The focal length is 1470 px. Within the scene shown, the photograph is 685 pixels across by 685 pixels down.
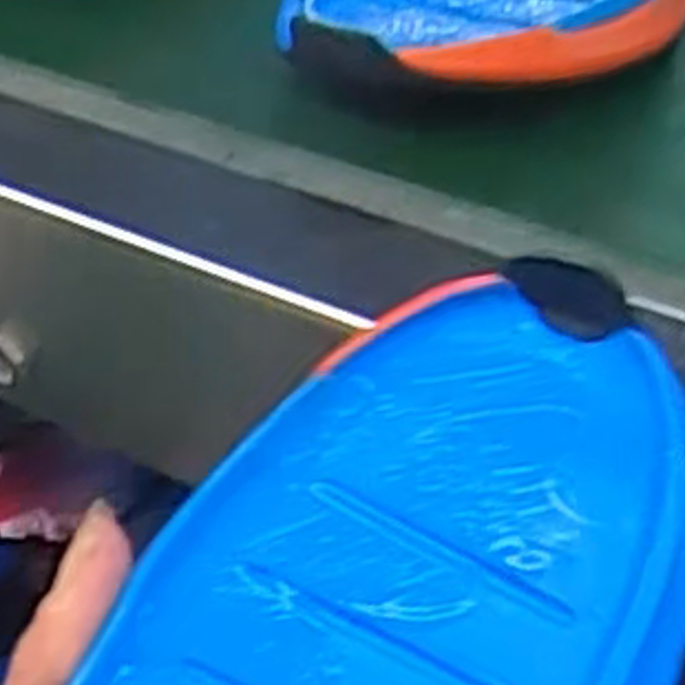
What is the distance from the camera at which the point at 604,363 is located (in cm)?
26.4

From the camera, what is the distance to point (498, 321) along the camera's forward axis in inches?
10.78

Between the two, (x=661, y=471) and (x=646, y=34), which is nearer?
(x=661, y=471)

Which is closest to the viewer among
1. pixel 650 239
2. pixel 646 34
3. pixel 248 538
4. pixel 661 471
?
pixel 661 471

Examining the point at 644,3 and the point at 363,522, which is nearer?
the point at 363,522

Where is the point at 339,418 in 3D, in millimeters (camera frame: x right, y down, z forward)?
(-1, 15, 282)

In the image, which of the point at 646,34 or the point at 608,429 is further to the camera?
the point at 646,34

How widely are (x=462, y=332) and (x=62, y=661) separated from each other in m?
0.098

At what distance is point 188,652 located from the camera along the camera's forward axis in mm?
278

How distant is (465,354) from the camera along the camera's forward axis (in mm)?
276

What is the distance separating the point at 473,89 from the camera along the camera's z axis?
375 mm

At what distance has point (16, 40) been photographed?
42.7 centimetres

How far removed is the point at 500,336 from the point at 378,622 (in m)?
0.057

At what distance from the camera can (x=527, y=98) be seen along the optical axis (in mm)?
380

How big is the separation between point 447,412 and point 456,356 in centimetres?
1.0

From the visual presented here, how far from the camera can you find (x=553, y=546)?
261mm

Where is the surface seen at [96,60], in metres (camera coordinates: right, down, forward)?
(-0.070, -0.080, 0.413)

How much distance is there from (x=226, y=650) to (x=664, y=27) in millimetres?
214

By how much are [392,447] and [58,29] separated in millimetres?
215

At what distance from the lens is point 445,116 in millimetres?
382

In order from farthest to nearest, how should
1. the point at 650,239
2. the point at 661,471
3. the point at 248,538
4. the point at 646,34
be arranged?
the point at 646,34 → the point at 650,239 → the point at 248,538 → the point at 661,471

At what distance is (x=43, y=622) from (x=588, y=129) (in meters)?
0.194

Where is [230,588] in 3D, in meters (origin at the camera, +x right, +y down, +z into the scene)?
(-0.021, 0.047, 0.280)
